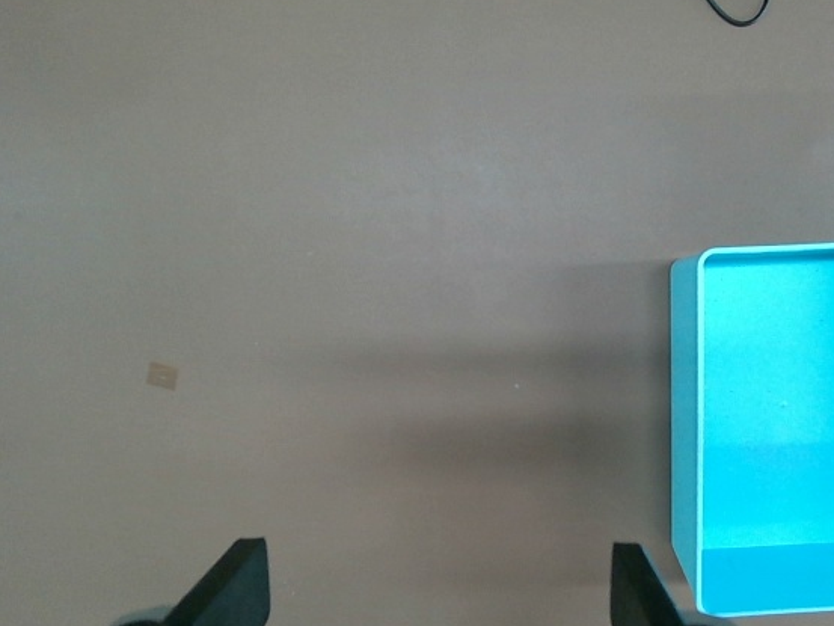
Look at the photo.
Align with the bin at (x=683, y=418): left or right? right
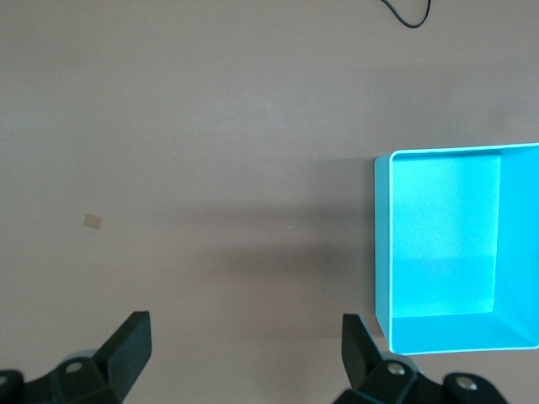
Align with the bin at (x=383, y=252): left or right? right
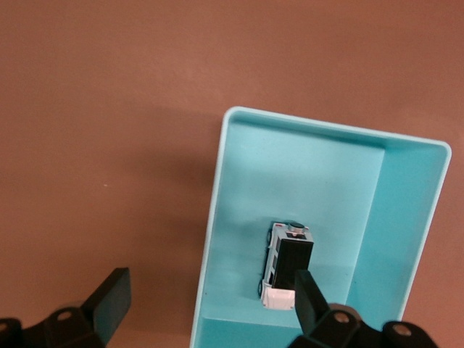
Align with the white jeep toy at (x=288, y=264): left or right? right
